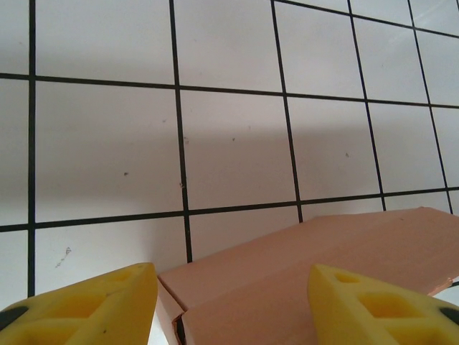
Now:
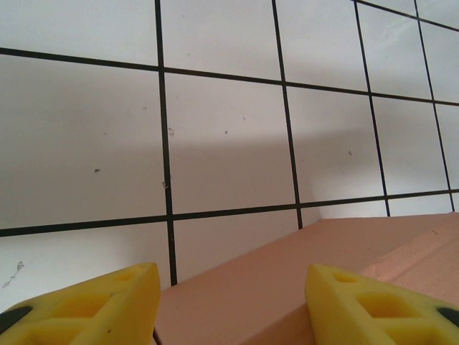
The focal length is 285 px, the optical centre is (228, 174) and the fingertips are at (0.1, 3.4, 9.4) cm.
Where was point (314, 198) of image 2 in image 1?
[313, 195]
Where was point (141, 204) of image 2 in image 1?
[162, 201]
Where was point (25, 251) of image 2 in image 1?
[71, 239]
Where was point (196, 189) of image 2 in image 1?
[208, 188]
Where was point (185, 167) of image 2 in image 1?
[198, 169]
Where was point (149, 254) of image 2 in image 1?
[169, 243]
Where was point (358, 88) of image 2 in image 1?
[355, 96]
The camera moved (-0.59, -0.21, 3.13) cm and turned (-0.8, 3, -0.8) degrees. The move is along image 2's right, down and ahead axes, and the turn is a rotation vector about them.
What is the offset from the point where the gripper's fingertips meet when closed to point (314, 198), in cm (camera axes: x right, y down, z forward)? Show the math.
In image 1: (313, 195)
Lens distortion: small
With the camera's turn undone = (313, 195) rotated by (0.8, -3, 0.8) degrees = (297, 192)
Shift in x = 297 − 314 = -17 px
Pixels from centre = 297 − 228 = 69 px
Depth = (focal length × move right − pixels from centre × move ahead) ÷ shift = (285 × (-0.59) − 69 × 3.13) ÷ (-17) = (-168.15 − 215.97) ÷ (-17) = -384.12 ÷ (-17) = 22.6 cm
Right of the camera = (x − centre x) × depth ÷ focal length = (314 − 228) × 22.6 ÷ 285 = 6.8 cm
Down from the camera = (y − centre y) × depth ÷ focal length = (198 − 174) × 22.6 ÷ 285 = 1.9 cm
From the fingertips = (right, down, depth) − fingertips = (6.8, 1.9, 22.6) − (0.1, 3.4, 9.4) = (6.7, -1.5, 13.2) cm
Between the fingers? no
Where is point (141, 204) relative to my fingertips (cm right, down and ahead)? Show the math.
In image 1: (162, 201)
Lens distortion: small
With the camera's turn undone = (162, 201) rotated by (0.8, -3, 0.8) degrees = (146, 196)
Shift in y = 196 − 204 = -8 px, too small to triangulate
Estimated depth ≈ 17.5 cm
Right of the camera = (x − centre x) × depth ÷ focal length = (141 − 228) × 17.5 ÷ 285 = -5.3 cm
Down from the camera = (y − centre y) × depth ÷ focal length = (204 − 174) × 17.5 ÷ 285 = 1.8 cm
From the fingertips = (right, down, depth) − fingertips = (-5.3, 1.8, 17.5) − (0.1, 3.4, 9.4) = (-5.4, -1.6, 8.1) cm
Between the fingers? no
